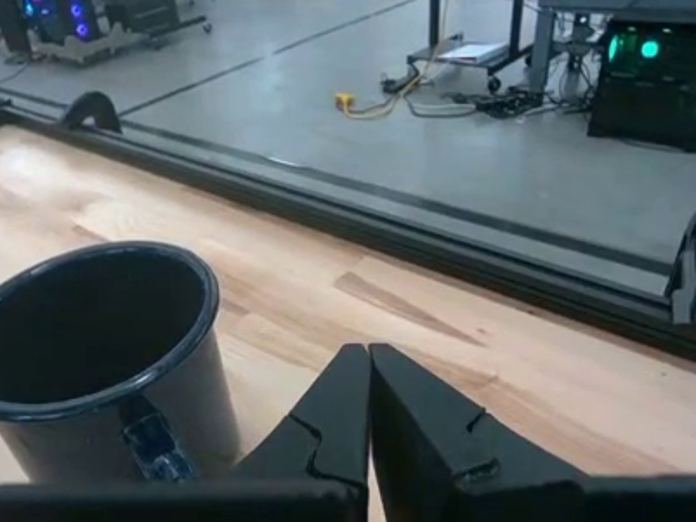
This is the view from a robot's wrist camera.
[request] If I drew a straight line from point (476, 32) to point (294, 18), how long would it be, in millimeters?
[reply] 1873 millimeters.
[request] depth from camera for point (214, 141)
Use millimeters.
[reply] 2903 millimeters.
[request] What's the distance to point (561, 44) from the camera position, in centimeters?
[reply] 290.9 centimeters.
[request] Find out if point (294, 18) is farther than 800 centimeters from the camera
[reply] No.
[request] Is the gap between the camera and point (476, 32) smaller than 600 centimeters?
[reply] Yes.
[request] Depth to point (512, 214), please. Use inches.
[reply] 83.4 inches.
